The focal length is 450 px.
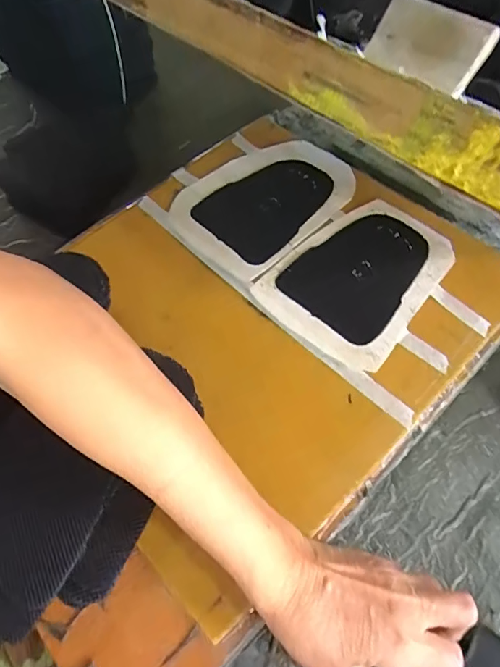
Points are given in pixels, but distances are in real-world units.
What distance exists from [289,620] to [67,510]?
147 mm

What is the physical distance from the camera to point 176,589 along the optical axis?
306mm

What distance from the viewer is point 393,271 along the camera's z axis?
1.381 feet

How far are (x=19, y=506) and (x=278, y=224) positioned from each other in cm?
32.4

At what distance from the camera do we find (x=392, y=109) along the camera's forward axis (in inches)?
8.11

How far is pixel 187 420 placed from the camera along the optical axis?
0.250 metres

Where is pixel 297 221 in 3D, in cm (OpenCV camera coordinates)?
(4.8, -11.4, 45.9)

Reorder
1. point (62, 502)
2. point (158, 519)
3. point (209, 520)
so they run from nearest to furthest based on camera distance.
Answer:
point (209, 520) → point (62, 502) → point (158, 519)

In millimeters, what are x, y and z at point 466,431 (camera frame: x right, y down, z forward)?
(188, 85, 395)

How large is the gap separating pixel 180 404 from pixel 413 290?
256 mm

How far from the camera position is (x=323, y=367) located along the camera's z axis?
38.2 centimetres

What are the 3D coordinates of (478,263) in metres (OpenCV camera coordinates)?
(0.214, -0.066, 0.425)

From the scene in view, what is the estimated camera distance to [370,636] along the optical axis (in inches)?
10.00

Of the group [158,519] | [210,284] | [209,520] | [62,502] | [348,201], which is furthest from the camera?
[348,201]

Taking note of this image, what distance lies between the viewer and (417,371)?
1.228ft

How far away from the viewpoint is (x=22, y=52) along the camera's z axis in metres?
0.560

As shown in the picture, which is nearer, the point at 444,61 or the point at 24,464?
the point at 24,464

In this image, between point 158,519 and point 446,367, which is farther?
point 446,367

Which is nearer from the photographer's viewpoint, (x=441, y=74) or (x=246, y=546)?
(x=246, y=546)

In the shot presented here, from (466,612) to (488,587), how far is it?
0.250 feet

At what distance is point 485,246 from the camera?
1.429 ft

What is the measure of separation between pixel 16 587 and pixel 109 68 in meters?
0.551

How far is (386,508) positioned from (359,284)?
192 mm
